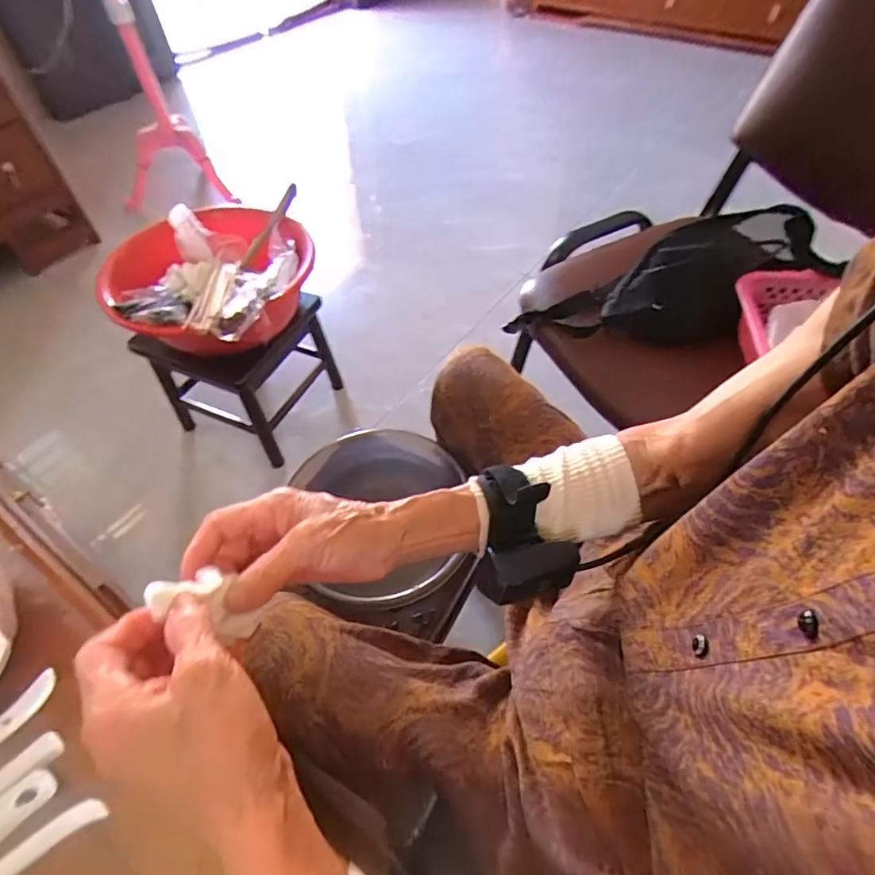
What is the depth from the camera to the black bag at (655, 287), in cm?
63.5
